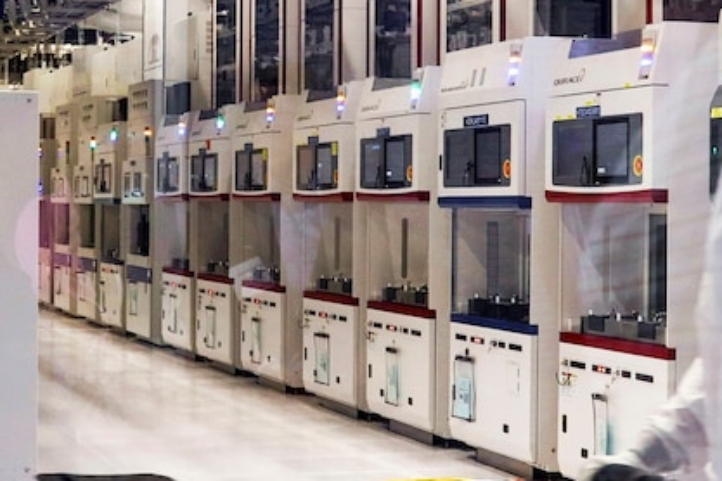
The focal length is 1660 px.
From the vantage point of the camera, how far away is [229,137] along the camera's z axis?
11402 millimetres

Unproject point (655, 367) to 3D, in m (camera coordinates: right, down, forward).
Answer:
(1.03, 0.45, 5.84)

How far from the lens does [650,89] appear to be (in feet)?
19.7

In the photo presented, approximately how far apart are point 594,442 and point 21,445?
10.1 ft

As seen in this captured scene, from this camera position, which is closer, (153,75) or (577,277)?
(577,277)

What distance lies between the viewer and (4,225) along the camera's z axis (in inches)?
151

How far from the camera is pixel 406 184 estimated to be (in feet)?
28.0

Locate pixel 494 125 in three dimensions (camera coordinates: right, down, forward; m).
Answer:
(0.59, -0.51, 7.27)

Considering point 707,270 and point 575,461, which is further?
point 575,461

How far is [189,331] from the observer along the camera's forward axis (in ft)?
41.2

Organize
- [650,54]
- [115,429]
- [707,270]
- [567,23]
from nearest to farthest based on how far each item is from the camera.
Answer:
[707,270]
[650,54]
[567,23]
[115,429]

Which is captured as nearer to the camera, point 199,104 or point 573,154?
point 573,154

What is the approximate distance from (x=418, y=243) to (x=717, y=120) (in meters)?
6.89

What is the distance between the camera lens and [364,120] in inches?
361

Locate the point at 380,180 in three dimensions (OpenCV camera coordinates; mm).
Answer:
(102, -320, 8884)

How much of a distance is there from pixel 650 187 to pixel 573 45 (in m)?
1.05

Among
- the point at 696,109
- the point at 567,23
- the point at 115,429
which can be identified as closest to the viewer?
the point at 696,109

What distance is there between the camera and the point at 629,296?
22.9ft

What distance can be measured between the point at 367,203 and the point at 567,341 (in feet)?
8.82

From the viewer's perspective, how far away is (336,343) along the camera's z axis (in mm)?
9609

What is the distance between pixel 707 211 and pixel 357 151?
7517mm

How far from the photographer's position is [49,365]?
12711 millimetres

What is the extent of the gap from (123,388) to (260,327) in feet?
4.78
